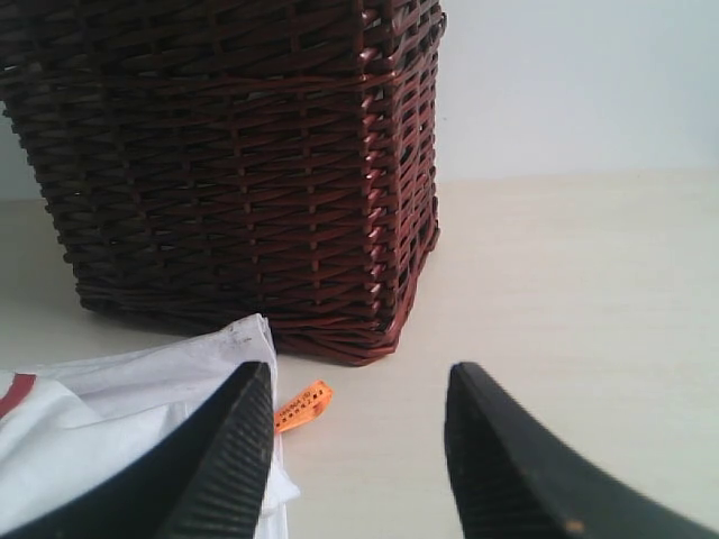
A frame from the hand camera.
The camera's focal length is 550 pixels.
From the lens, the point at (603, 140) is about 66.1 centimeters away.
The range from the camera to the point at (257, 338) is 38.8 centimeters.
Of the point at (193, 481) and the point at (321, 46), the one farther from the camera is the point at (321, 46).
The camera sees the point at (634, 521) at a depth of 6.4 centimeters.
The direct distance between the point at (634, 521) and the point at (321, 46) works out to 28.1 centimeters.
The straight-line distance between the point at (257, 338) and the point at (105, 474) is 12.1 centimeters.
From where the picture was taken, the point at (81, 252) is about 44.4 centimeters away.
